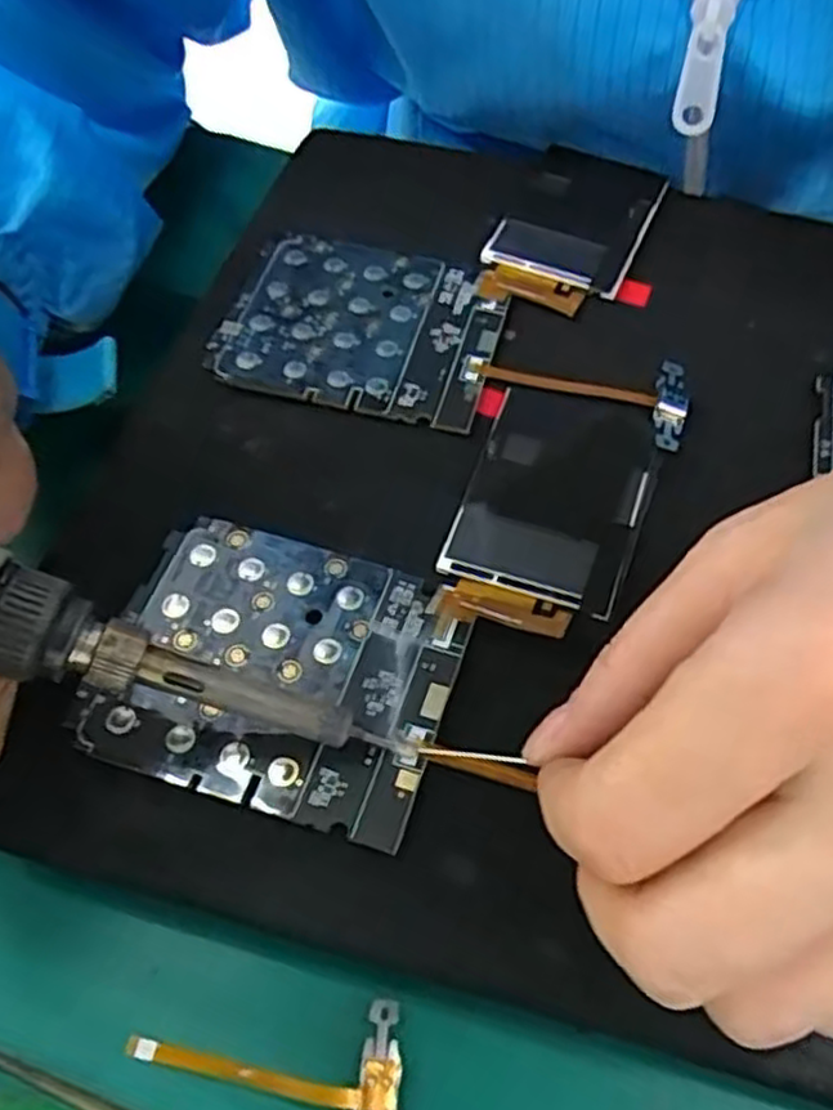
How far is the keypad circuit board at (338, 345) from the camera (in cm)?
24.6
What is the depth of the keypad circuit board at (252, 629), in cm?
19.1
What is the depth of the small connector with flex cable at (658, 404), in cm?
23.8
